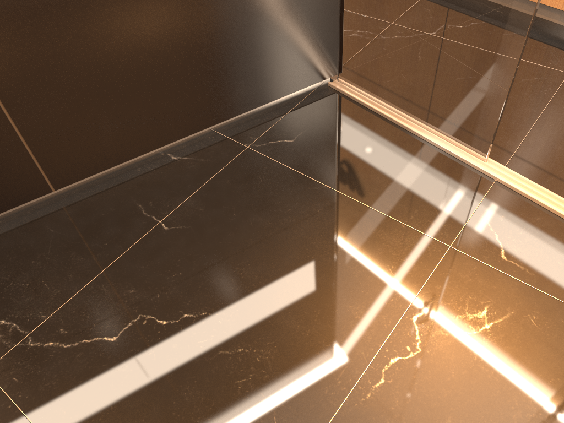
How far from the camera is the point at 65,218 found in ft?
6.72

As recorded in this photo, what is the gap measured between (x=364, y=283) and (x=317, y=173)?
586mm

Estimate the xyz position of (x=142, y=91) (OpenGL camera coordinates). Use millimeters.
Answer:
(-571, 490, -1996)

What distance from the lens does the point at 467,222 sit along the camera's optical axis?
6.19 feet

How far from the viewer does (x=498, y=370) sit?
150 centimetres

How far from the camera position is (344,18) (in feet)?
7.36

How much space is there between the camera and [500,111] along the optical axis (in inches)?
73.7

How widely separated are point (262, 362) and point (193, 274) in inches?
17.4

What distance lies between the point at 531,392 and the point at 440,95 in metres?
1.19

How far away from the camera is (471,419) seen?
1411 mm

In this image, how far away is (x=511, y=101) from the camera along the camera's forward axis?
2.35 metres

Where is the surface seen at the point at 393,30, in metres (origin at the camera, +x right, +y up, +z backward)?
(0.47, 0.76, -2.06)

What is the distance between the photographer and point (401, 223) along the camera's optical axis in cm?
190

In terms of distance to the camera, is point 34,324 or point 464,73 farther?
point 464,73

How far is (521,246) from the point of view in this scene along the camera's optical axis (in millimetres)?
1793

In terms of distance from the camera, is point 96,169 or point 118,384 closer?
point 118,384

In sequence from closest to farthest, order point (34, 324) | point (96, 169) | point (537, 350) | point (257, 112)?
point (537, 350), point (34, 324), point (96, 169), point (257, 112)

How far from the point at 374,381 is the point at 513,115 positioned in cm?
148

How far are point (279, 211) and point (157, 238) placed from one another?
497 millimetres

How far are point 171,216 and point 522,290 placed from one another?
1.35 meters

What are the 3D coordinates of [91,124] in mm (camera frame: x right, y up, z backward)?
(-768, 353, -1972)

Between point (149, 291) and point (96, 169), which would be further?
point (96, 169)

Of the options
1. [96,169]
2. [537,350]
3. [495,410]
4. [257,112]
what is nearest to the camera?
[495,410]
